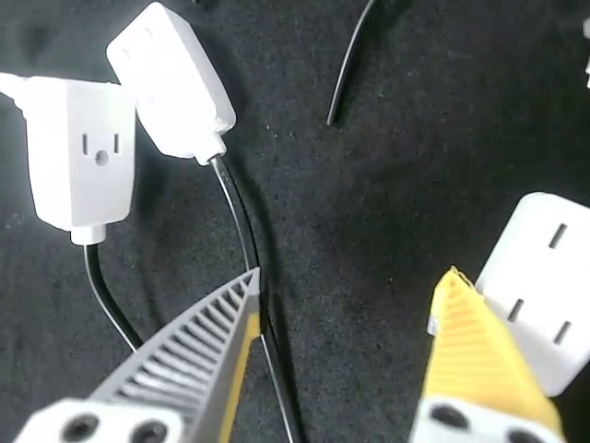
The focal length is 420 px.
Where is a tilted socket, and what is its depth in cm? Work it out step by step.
Pixel: (171, 77)
Edges: (137, 107), (211, 65)
Size in pixels = √((211 - 137)² + (107 - 65)²) = 85 px
Physical size ≈ 3.1 cm
Depth = focal length · physical size / size in pixels = 420 · 3.1 / 85 = 15.3 cm
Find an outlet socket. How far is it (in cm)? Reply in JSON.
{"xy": [544, 278], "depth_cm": 10.5}
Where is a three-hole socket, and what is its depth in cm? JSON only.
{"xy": [81, 157], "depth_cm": 15.0}
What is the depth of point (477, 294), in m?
0.11
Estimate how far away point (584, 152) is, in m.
0.12
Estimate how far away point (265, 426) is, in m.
0.16
